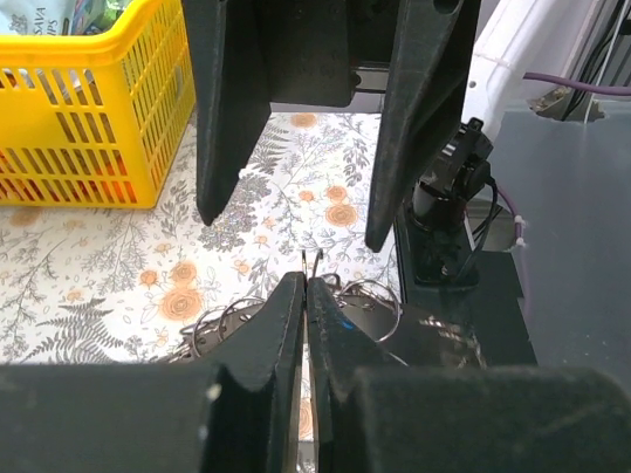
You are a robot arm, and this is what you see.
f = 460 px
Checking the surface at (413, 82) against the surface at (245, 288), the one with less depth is the surface at (413, 82).
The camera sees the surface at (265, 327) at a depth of 97 millimeters.
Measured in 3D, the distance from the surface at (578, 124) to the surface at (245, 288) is 577 millimeters.
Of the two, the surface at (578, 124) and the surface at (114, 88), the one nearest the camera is the surface at (114, 88).
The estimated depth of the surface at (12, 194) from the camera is 564 millimeters.
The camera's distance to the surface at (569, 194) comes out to 604 millimeters.
